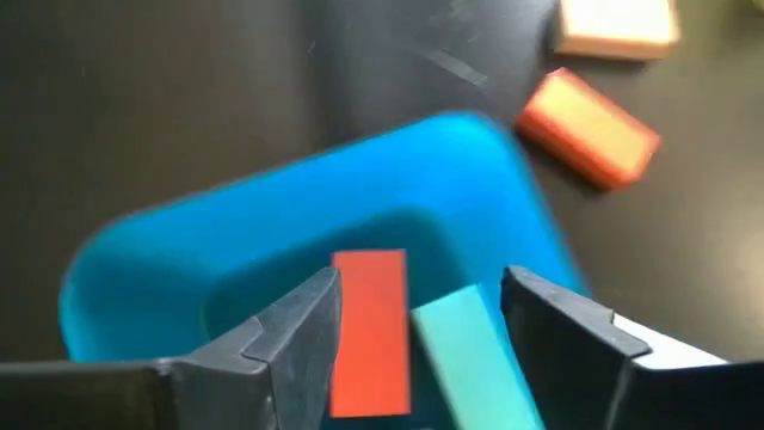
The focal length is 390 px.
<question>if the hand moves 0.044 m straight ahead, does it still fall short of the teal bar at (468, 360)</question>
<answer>Nope.</answer>
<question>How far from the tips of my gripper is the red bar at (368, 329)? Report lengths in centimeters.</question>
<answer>4.0 cm.</answer>
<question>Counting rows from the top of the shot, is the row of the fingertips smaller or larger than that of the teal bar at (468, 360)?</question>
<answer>Smaller.</answer>
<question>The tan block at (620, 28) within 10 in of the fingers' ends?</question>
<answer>Yep.</answer>
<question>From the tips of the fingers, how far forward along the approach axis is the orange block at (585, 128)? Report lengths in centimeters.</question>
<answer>8.5 cm.</answer>
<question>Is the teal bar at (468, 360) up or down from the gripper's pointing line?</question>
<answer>Down.</answer>
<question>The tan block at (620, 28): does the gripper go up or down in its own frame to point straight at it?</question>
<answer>Up.</answer>
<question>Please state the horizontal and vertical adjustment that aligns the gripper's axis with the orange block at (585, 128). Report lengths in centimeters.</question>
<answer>7.9 cm to the right, then 3.1 cm up.</answer>
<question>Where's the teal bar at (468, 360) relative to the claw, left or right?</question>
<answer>Right.</answer>
